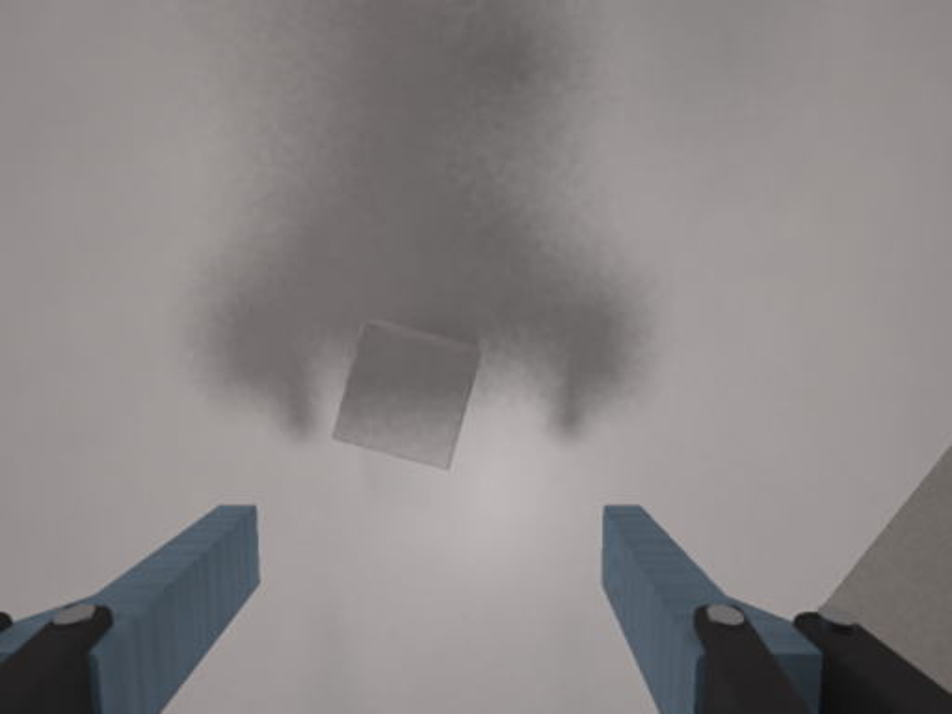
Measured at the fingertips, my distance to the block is 4.2 cm.
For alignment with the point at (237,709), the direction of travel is left.
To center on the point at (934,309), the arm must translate right.
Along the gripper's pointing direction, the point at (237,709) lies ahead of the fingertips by 5.8 cm.
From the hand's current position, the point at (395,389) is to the left.
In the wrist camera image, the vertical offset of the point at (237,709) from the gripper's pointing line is 8.7 cm down.
